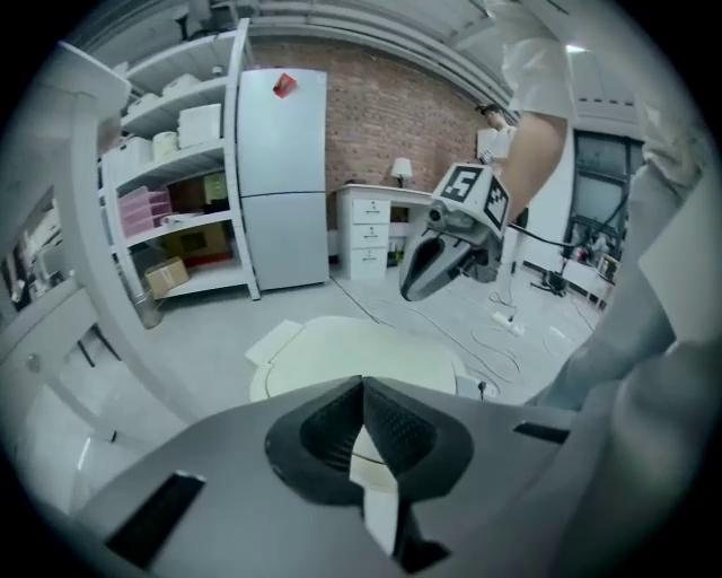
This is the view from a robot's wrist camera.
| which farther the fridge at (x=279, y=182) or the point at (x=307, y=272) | point at (x=307, y=272) |
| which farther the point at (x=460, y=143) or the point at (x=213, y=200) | point at (x=460, y=143) |
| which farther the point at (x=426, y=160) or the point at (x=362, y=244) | point at (x=426, y=160) |
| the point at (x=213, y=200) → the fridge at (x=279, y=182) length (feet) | 1.4 |
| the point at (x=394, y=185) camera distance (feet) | 5.7 |
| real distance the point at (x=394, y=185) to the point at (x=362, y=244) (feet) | 3.2 |
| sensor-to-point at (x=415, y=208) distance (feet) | 5.6 |
